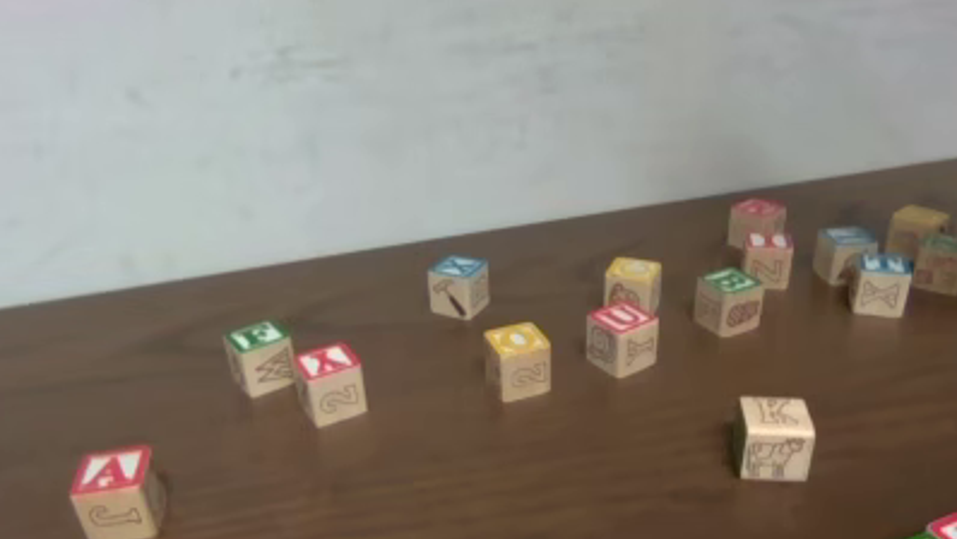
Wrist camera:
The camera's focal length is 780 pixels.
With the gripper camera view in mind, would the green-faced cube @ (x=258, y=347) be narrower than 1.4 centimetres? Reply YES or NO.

NO

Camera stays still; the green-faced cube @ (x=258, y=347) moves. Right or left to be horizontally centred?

right

